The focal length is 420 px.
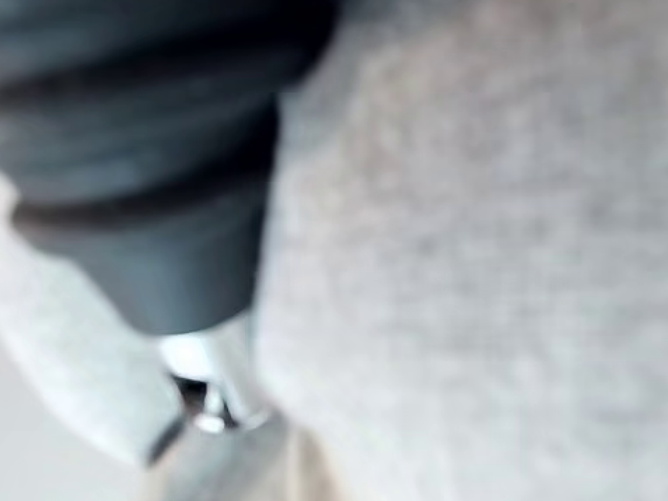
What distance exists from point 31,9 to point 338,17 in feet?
0.12

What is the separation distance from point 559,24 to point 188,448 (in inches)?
3.85

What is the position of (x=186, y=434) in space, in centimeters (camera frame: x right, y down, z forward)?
(-3.3, 4.1, 8.9)

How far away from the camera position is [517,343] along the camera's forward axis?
2.05 inches

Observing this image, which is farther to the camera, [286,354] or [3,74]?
[286,354]

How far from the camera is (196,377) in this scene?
79mm

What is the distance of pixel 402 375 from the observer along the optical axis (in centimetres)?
5.9

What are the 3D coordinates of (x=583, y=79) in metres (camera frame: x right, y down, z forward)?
(0.029, -0.020, 0.053)

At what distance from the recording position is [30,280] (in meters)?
0.08

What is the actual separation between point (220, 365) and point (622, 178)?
6.6cm

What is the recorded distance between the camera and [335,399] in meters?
0.06

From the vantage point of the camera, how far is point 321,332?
2.48 inches

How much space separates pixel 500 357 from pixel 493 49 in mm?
37

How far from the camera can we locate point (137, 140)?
0.161 feet

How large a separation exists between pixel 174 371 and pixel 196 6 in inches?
2.48

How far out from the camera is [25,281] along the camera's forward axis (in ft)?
0.27

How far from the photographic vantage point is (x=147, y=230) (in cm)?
5.3

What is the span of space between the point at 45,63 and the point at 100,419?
8.0cm

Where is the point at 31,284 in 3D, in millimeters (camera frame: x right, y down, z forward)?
(-62, 7, 81)
